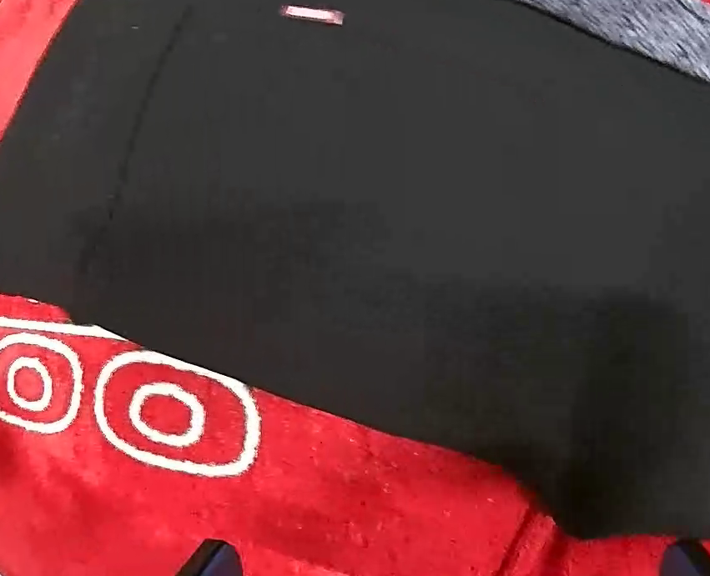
Input: Please compute the straight-line distance between pixel <366, 88> and pixel <229, 303>. (in mm)
Output: 97 millimetres
Input: please estimate depth for pixel <366, 88>
(in mm)
Output: Its depth is about 192 millimetres.
Input: How far does the camera sit from pixel <659, 555>, in mm?
Output: It's roughly 155 millimetres from the lens.
Input: Pixel <229, 303> and pixel <54, 472>: which is further from the camera?
Output: Probably pixel <54, 472>.
